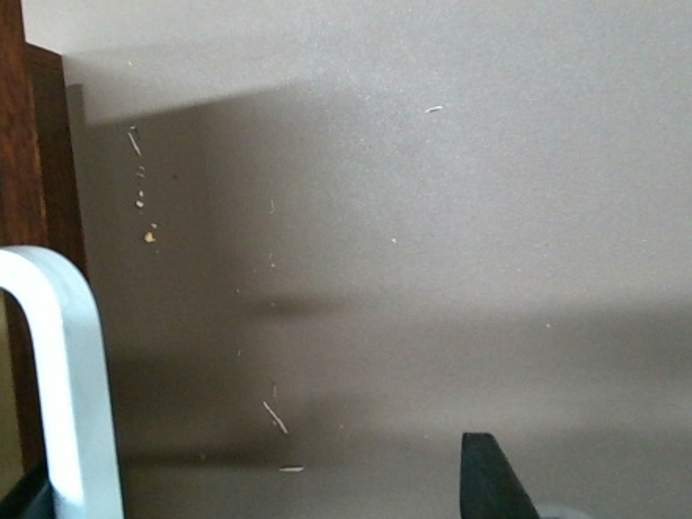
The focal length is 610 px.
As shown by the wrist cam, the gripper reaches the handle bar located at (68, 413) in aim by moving up.
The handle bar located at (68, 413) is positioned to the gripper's left.
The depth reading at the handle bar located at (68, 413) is 12.2 centimetres.
